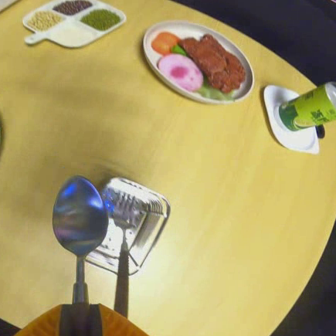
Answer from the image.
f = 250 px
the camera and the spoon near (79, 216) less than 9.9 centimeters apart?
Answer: no
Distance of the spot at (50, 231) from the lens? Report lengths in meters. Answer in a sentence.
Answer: The distance from the camera to the spot at (50, 231) is 0.293 meters.
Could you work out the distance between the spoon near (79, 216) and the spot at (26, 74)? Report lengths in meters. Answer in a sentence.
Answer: The real-world distance between the spoon near (79, 216) and the spot at (26, 74) is approximately 0.330 meters.
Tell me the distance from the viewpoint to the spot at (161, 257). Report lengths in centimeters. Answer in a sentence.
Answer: The spot at (161, 257) is at a depth of 33.0 centimeters.
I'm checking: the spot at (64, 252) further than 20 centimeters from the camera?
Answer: yes
